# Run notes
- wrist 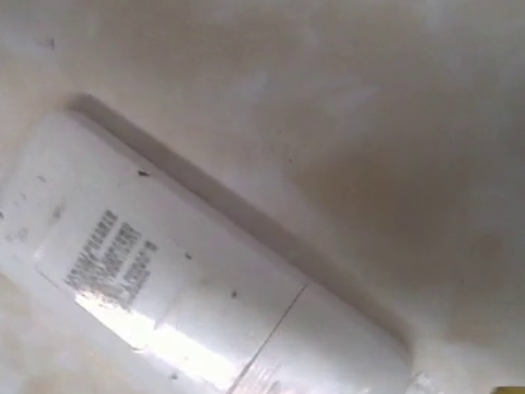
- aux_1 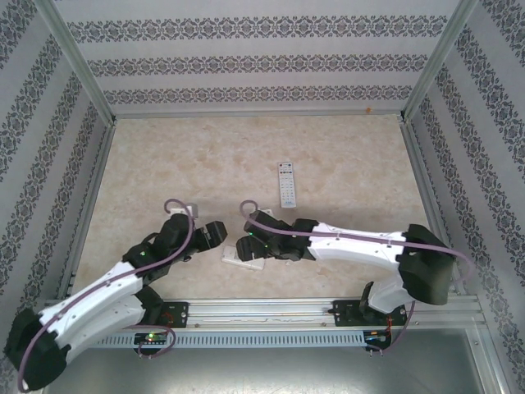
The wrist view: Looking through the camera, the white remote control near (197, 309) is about sixteen centimetres away.
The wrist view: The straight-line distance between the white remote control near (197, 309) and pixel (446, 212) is seven centimetres.
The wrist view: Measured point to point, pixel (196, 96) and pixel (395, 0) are six centimetres apart.
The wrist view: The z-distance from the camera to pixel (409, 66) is sixteen centimetres.
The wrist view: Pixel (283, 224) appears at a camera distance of seventeen centimetres.
